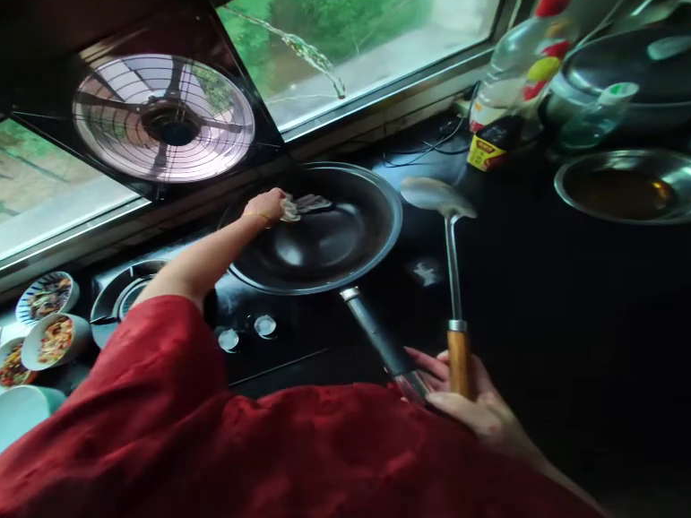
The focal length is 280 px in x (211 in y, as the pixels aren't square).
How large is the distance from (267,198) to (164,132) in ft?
0.788

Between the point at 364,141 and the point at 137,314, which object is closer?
the point at 137,314

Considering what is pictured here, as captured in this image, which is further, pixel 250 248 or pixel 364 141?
pixel 364 141

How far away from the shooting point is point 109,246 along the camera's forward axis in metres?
0.667

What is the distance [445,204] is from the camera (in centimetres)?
34.7

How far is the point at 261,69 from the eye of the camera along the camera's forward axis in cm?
310.5

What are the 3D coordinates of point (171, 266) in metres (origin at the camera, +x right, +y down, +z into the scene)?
(-0.191, 0.013, 0.284)

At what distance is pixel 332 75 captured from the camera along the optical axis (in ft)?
1.640

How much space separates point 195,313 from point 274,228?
316 mm

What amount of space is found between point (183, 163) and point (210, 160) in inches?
2.22

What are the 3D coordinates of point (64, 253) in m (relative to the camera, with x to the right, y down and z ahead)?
(-0.778, -0.014, 0.651)

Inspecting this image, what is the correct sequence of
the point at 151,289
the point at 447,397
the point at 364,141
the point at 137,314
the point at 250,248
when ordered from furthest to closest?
the point at 364,141 → the point at 250,248 → the point at 447,397 → the point at 151,289 → the point at 137,314

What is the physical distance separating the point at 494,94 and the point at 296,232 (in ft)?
1.641

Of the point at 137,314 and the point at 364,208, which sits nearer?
the point at 137,314

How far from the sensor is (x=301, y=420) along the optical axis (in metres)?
0.202

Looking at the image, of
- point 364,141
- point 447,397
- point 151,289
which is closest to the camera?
point 151,289

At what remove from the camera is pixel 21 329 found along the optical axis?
2.102ft

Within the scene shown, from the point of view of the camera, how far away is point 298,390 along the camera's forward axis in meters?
0.233

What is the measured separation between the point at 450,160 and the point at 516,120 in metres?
0.191

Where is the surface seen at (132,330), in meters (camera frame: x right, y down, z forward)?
(-0.171, 0.077, 0.208)

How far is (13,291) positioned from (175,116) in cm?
88.6

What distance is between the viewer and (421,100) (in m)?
0.645

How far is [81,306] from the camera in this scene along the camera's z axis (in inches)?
26.01
